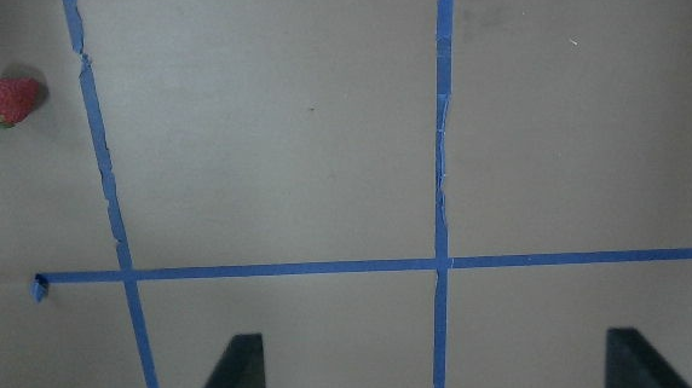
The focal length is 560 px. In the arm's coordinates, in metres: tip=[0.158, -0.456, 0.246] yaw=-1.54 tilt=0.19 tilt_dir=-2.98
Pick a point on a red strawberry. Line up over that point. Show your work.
Red strawberry: pixel (17, 91)
Spot straight below the gripper: (399, 123)
Offset right in the image ≈ -0.247 m
Offset up in the image ≈ 0.036 m
Image right, in the arm's axes = (cos(yaw), sin(yaw)) = (cos(-1.54), sin(-1.54)) = (0.031, -1.000)
Image up, in the arm's axes = (-sin(yaw), cos(yaw)) = (1.000, 0.031)
Move = offset right × image right + offset up × image up = -0.247 × (0.031, -1.000) + 0.036 × (1.000, 0.031) = (0.028, 0.248) m
Target = tip + move = (0.158, -0.456) + (0.028, 0.248) = (0.186, -0.208) m
Length of the move = √(0.028² + 0.248²) = 0.250 m
Lined up already (within 0.02 m)? 0.250 ≥ 0.02, so no
